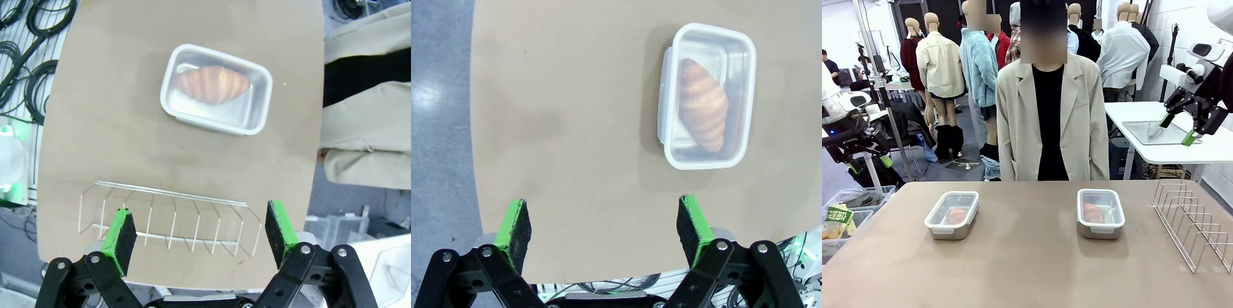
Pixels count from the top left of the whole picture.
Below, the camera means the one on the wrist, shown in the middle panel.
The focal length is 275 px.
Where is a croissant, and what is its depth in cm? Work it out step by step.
Location: (704, 104)
Edges: (702, 148), (704, 68)
Size in pixels = sqrt((704 - 702)**2 + (148 - 68)**2) = 80 px
Physical size ~ 12.6 cm
Distance = focal length * physical size / size in pixels = 275 * 12.6 / 80 = 43.3 cm
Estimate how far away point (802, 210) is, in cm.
53.3
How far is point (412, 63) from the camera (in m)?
1.066
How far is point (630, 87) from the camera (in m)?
0.388
